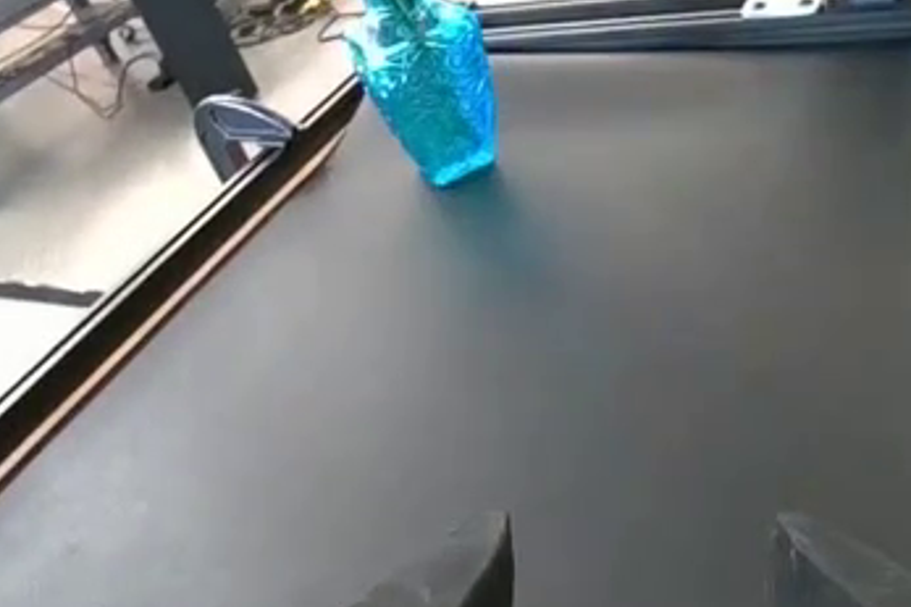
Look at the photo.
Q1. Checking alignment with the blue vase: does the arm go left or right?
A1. left

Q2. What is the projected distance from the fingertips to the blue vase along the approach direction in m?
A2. 0.410 metres

